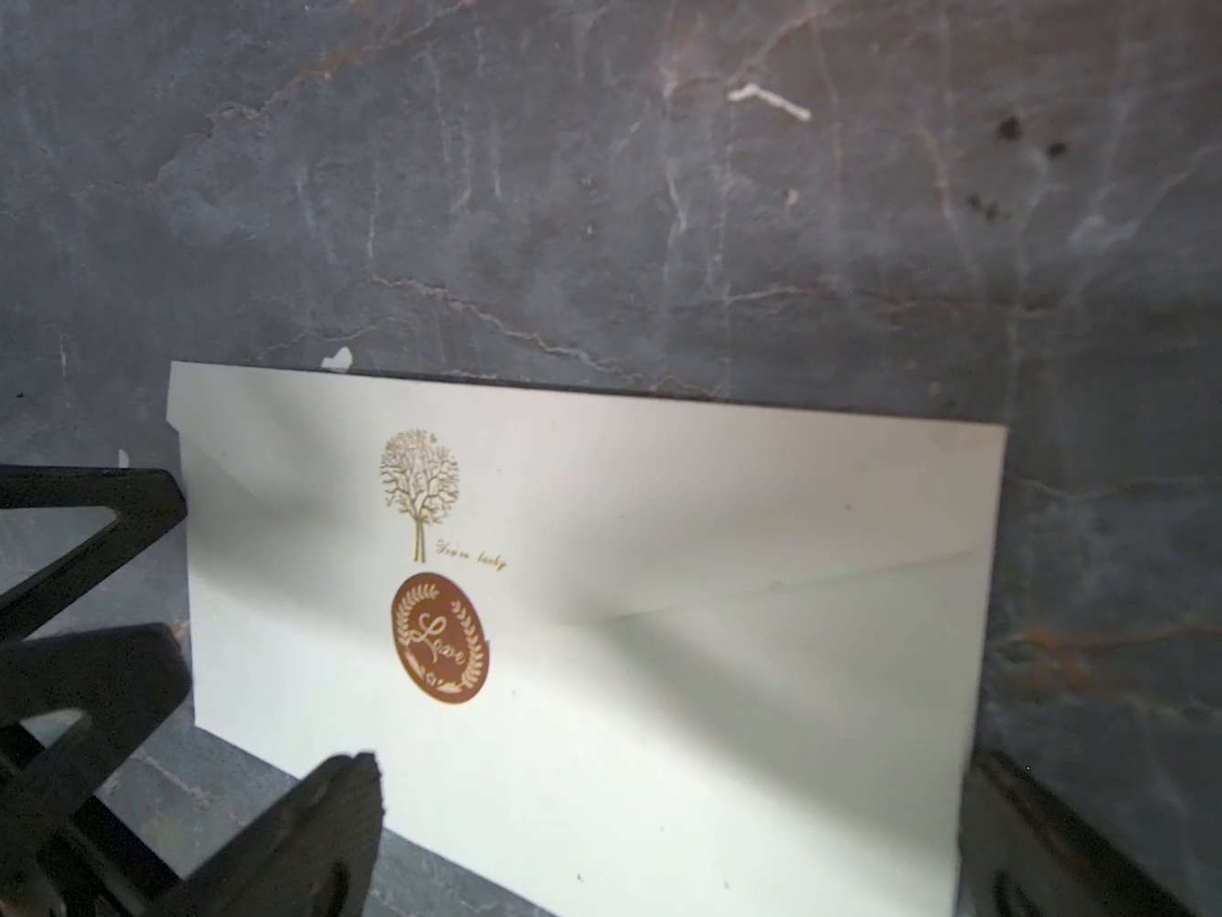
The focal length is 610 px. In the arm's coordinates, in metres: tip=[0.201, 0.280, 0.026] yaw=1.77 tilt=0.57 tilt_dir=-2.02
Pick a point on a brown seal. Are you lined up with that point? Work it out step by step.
Brown seal: at (441, 638)
Spot straight below the gripper: (725, 712)
Error right in the picture: about -0.073 m
Error up in the picture: about -0.001 m
Picture right, in the arm's axes = (cos(yaw), sin(yaw)) = (cos(1.77), sin(1.77)) = (-0.198, 0.980)
Picture up, in the arm's axes = (-sin(yaw), cos(yaw)) = (-0.980, -0.198)
Move = error right * picture right + error up * picture up = -0.073 * (-0.198, 0.980) + (-0.001) * (-0.980, -0.198) = (0.015, -0.071) m
Target = tip + move = (0.201, 0.280) + (0.015, -0.071) = (0.216, 0.209) m
Length of the move = sqrt(0.015^2 + (-0.071)^2) = 0.073 m
Lined up (within 0.02 m)? 0.073 >= 0.02, so no
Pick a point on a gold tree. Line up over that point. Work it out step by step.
Gold tree: at (421, 485)
Spot straight below the gripper: (725, 712)
Error right in the picture: about -0.077 m
Error up in the picture: about 0.034 m
Picture right, in the arm's axes = (cos(yaw), sin(yaw)) = (cos(1.77), sin(1.77)) = (-0.198, 0.980)
Picture up, in the arm's axes = (-sin(yaw), cos(yaw)) = (-0.980, -0.198)
Move = error right * picture right + error up * picture up = -0.077 * (-0.198, 0.980) + 0.034 * (-0.980, -0.198) = (-0.018, -0.082) m
Target = tip + move = (0.201, 0.280) + (-0.018, -0.082) = (0.183, 0.198) m
Length of the move = sqrt((-0.018)^2 + (-0.082)^2) = 0.084 m
Already lined up (within 0.02 m)? 0.084 >= 0.02, so no
